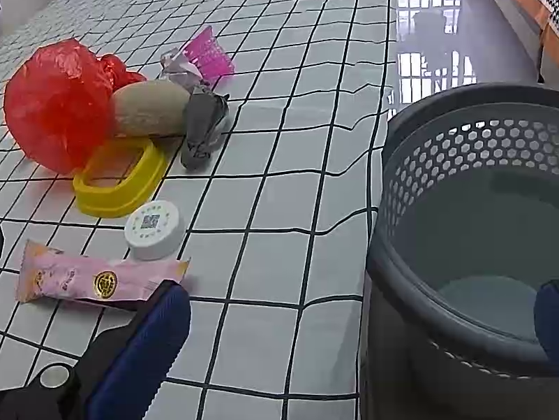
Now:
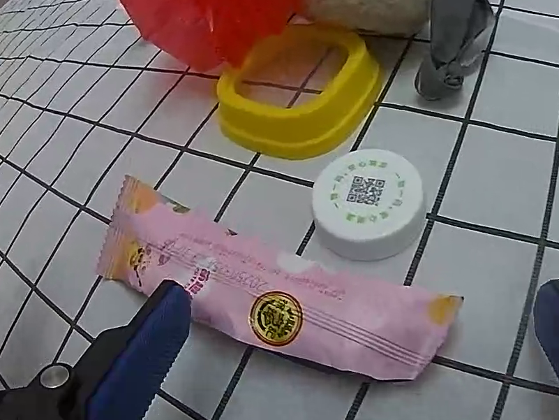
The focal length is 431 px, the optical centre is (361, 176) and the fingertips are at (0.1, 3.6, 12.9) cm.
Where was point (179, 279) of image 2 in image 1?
[61, 280]
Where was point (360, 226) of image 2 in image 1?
[146, 239]
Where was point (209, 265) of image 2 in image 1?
[74, 269]
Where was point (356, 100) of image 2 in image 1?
[150, 177]
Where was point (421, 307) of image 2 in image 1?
[171, 268]
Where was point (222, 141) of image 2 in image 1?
[80, 215]
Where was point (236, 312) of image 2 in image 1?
[87, 286]
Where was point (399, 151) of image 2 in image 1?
[168, 199]
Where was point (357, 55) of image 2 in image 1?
[148, 151]
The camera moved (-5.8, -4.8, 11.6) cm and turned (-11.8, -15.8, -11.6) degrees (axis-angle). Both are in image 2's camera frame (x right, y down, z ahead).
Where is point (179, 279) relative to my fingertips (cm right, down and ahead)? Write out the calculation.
Same point in image 1: (61, 280)
Lens distortion: significant, but it mostly cancels in the depth
With the camera's turn undone = (61, 280) rotated by (11.8, 15.8, 11.6) degrees = (211, 140)
Parallax in y = 140 - 279 = -139 px
Pixels from centre = 140 - 176 = -36 px
Depth = (focal length * move down - pixels from centre * move ahead) / parallax = (431 * (-4.8) - (-36) * 11.6) / (-139) = (-2068.8 - (-417.6)) / (-139) = -1651.2 / (-139) = 11.9 cm
Right of the camera ~ -5.5 cm
Down from the camera ~ 3.1 cm
From the fingertips = (right, down, depth) - fingertips = (-5.5, 3.1, 11.9) - (0.1, 3.6, 12.9) = (-5.6, -0.5, -1.0) cm
Would the fingertips close on that exact spot? no
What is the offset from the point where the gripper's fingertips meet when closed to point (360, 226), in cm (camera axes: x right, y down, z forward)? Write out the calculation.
Same point in image 1: (146, 239)
Lens distortion: significant, but it mostly cancels in the depth
With the camera's turn undone = (146, 239) rotated by (11.8, 15.8, 11.6) degrees = (280, 119)
Parallax in y = 119 - 226 = -107 px
Pixels from centre = 119 - 176 = -57 px
Depth = (focal length * move down - pixels from centre * move ahead) / parallax = (431 * (-4.8) - (-57) * 11.6) / (-107) = (-2068.8 - (-661.2)) / (-107) = -1407.6 / (-107) = 13.2 cm
Right of the camera = (x - centre x) * depth / focal length = (360 - 361) * 13.2 / 431 = 0.0 cm
Down from the camera = (y - centre y) * depth / focal length = (226 - 176) * 13.2 / 431 = 1.5 cm
From the fingertips = (right, down, depth) - fingertips = (0.0, 1.5, 13.2) - (0.1, 3.6, 12.9) = (-0.1, -2.1, 0.3) cm
Would the fingertips close on that exact spot? no
